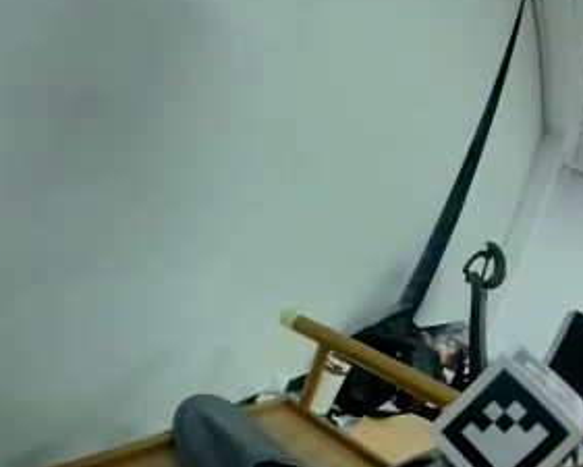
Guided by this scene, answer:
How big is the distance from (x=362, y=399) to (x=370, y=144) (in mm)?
741

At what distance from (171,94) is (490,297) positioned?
10.124 ft

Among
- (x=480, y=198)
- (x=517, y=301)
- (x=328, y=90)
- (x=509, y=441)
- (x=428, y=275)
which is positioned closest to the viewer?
(x=509, y=441)

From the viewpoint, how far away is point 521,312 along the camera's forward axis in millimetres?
3031

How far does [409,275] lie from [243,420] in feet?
3.976

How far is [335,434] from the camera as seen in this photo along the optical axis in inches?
14.40

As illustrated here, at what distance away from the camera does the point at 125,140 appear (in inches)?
14.78

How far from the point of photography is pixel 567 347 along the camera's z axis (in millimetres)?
1310

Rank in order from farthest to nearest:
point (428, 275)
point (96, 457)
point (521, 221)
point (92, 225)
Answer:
point (521, 221) > point (428, 275) > point (92, 225) > point (96, 457)

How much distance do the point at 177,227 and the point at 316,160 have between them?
32.4 centimetres

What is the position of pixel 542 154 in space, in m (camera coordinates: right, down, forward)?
(2.289, -0.912, 2.609)

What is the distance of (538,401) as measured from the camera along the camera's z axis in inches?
4.61

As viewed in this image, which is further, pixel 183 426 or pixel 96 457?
pixel 183 426

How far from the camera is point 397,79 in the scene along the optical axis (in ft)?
2.627

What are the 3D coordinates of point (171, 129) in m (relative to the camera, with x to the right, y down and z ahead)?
(-0.155, -0.143, 0.420)

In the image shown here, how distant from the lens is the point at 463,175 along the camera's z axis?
138.3 centimetres

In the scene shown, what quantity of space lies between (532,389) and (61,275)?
455mm

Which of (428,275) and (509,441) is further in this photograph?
(428,275)

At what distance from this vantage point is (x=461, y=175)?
138.9 centimetres

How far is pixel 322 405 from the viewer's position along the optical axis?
0.849 meters

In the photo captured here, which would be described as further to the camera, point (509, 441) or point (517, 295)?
point (517, 295)

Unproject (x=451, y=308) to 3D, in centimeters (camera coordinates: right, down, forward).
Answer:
(107.2, 44.2, 191.4)

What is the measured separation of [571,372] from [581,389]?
0.367 feet
